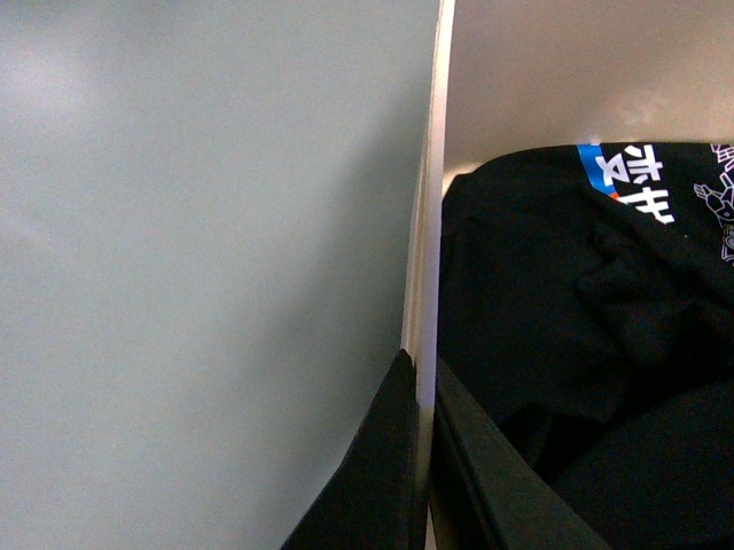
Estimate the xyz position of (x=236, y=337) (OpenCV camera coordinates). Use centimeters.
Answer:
(-9.9, 4.2, 35.0)

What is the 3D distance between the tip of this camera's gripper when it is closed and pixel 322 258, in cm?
26.9

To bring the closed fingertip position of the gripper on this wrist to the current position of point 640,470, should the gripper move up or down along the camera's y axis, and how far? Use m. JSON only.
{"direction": "down", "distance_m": 0.071}

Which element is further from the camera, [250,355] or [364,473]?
[250,355]

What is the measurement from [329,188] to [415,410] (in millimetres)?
320

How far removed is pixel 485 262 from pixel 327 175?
0.581 ft

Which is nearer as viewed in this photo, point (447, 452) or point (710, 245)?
point (447, 452)

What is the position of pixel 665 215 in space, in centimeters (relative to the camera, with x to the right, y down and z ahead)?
(17.6, -3.9, 26.6)

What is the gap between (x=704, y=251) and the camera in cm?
25.7

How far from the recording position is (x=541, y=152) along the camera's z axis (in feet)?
0.91

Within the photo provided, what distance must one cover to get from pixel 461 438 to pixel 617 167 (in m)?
0.26

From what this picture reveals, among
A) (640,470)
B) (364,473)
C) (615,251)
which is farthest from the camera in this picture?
(615,251)

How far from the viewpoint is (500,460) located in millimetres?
68

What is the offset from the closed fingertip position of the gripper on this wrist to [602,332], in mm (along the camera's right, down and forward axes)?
(118, 9, 147)

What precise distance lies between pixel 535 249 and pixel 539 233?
0.01 metres

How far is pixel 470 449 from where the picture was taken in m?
0.07

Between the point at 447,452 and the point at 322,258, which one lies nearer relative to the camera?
the point at 447,452

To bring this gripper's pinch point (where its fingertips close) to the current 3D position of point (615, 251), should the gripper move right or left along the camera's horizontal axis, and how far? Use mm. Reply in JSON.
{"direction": "right", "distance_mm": 132}

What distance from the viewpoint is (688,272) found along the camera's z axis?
0.25m

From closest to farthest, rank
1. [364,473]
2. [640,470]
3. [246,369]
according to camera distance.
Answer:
[364,473], [640,470], [246,369]

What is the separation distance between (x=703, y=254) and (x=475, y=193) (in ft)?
0.43

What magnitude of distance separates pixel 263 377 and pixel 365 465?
289mm

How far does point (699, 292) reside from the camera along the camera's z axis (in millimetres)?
253

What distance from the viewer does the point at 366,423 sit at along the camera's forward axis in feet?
0.24

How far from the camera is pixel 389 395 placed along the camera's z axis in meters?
0.08

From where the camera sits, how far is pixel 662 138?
0.886ft

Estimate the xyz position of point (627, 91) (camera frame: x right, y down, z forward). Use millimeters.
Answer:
(134, -98, 232)
